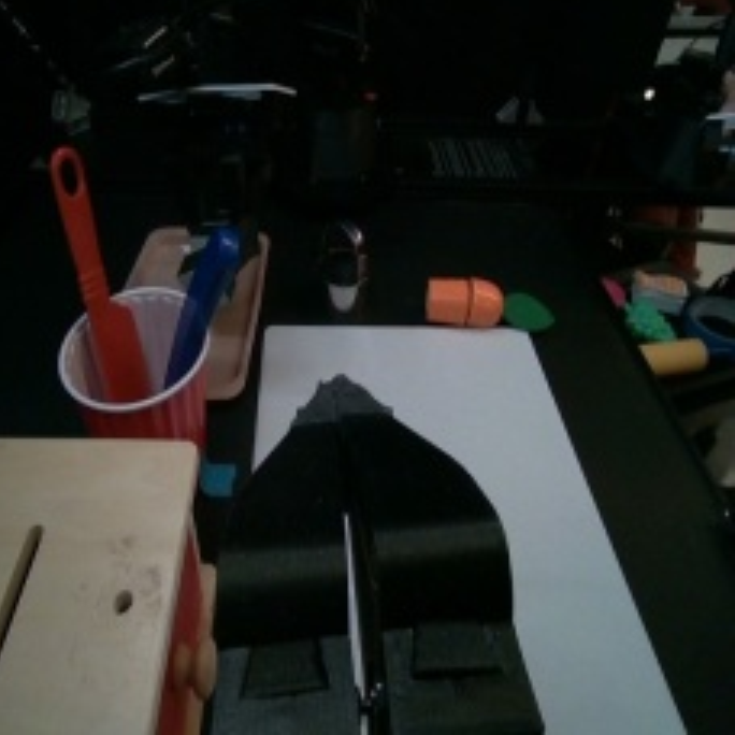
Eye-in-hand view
<question>To move the green toy at (523, 314) away from the middle of the image, do I slide it right or left?</question>
<answer>Right.</answer>
<question>To push the green toy at (523, 314) off the farther of the photo's left and right edges, which side of it do I poke, right or left?</question>
<answer>Right.</answer>
